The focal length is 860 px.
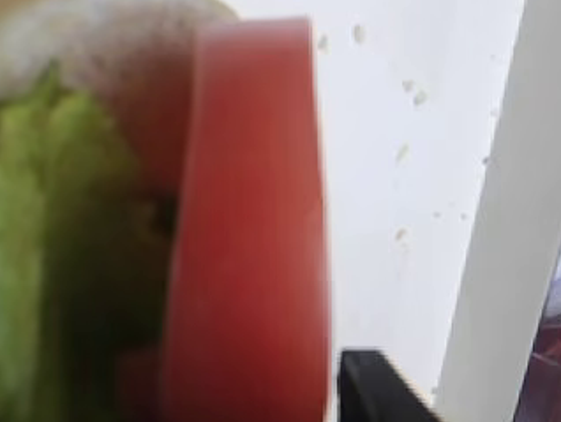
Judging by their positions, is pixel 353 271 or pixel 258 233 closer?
pixel 258 233

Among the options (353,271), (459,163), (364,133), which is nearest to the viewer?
(364,133)

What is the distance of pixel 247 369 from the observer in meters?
0.086

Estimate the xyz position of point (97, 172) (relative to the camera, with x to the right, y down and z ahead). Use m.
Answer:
(-0.022, -0.005, 0.105)

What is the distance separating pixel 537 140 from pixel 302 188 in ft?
0.558

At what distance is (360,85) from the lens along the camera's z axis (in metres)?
0.189

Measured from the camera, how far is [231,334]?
86 millimetres

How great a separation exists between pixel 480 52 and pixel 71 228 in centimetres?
15.0

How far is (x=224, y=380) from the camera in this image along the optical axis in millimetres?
87

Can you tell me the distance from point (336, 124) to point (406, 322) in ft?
0.282

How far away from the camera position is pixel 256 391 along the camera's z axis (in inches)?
3.43

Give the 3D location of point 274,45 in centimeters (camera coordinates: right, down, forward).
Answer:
(-0.1, -1.9, 9.9)

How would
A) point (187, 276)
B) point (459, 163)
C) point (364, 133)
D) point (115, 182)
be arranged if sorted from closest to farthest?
1. point (187, 276)
2. point (115, 182)
3. point (364, 133)
4. point (459, 163)

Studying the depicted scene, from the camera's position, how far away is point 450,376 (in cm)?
28.4

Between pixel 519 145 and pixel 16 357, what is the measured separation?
7.21 inches

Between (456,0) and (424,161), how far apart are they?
0.041m

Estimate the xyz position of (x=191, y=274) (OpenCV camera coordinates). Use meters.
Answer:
(-0.009, 0.006, 0.086)

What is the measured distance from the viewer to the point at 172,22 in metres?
0.126

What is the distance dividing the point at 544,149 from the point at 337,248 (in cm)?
7.5

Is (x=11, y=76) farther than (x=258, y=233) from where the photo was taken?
Yes

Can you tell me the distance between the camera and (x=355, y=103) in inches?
7.46

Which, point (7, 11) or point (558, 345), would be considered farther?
point (558, 345)

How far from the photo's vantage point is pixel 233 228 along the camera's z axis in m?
0.087
